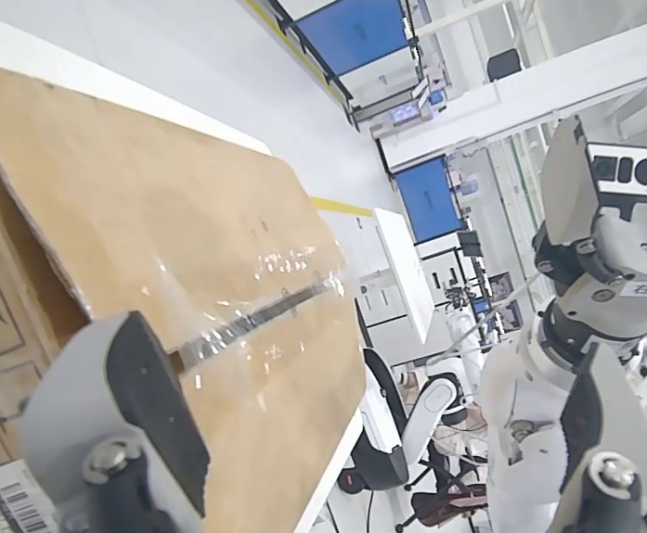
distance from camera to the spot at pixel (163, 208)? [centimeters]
22.8cm

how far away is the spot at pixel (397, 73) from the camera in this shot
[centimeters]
524.0cm

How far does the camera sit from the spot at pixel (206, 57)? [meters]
2.444m

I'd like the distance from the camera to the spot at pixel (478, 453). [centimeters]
263.7cm

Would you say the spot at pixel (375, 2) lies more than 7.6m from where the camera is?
no

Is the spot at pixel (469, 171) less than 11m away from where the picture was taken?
yes

